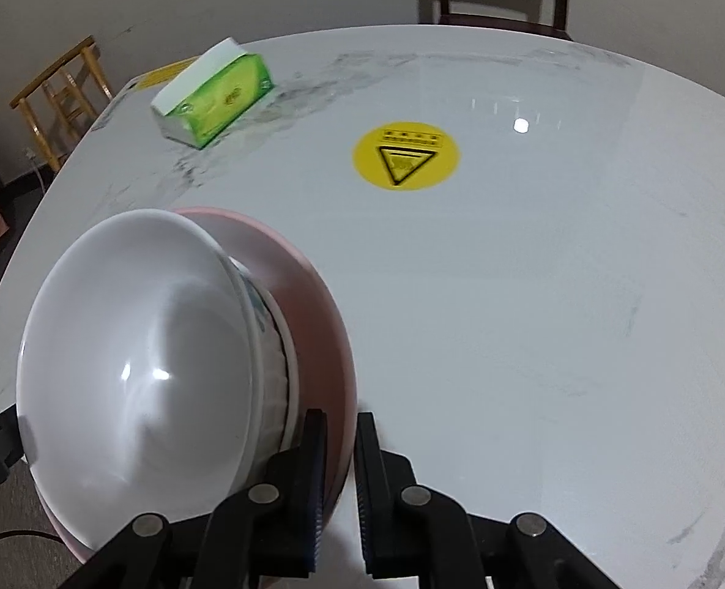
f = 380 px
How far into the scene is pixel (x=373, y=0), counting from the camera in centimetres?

85.5 centimeters

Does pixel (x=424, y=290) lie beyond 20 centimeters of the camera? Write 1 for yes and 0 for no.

1

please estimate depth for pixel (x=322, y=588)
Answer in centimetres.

18.4 centimeters

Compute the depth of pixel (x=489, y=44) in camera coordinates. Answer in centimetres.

42.3 centimeters

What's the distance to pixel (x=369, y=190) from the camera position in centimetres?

31.9 centimeters

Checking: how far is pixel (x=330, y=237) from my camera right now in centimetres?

30.2 centimeters

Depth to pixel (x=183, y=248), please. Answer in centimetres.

12.6 centimeters

